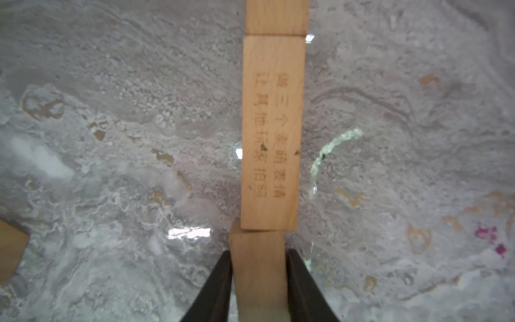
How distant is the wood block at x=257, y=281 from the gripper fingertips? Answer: 1.4 centimetres, roughly.
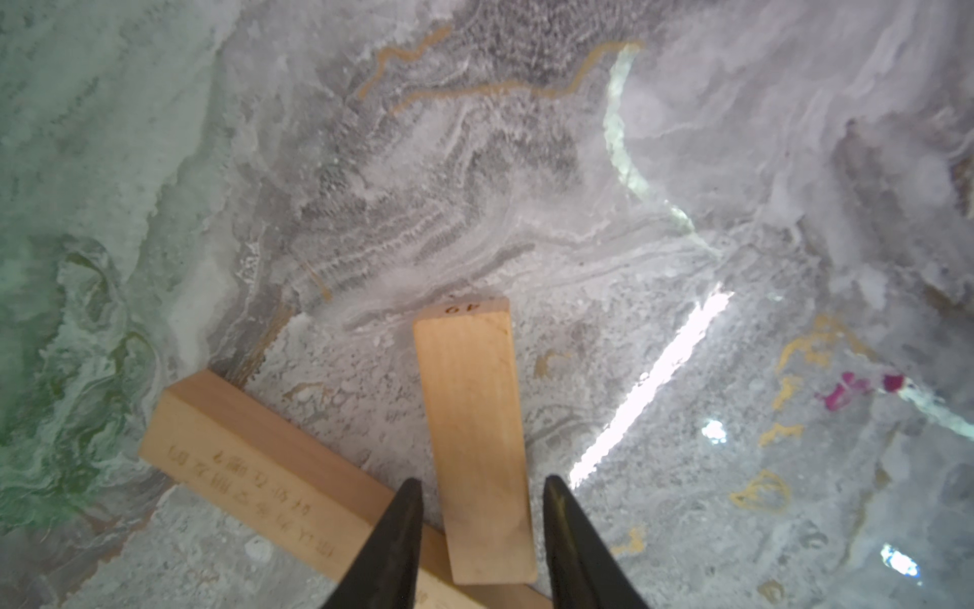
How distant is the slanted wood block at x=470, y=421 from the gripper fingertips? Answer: 2.2 centimetres, roughly.
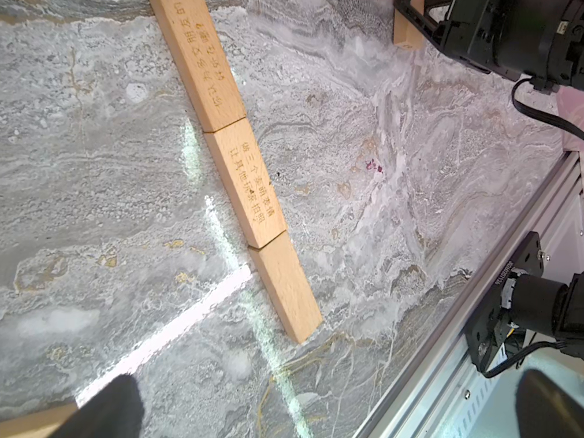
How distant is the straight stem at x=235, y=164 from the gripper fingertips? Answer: 15.9 centimetres, roughly.
